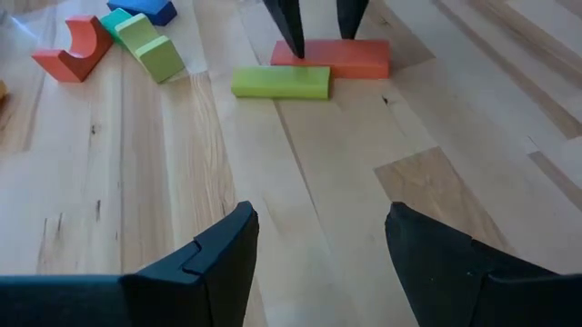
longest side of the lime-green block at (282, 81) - 7.5 centimeters
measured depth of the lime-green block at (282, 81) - 22.1 centimeters
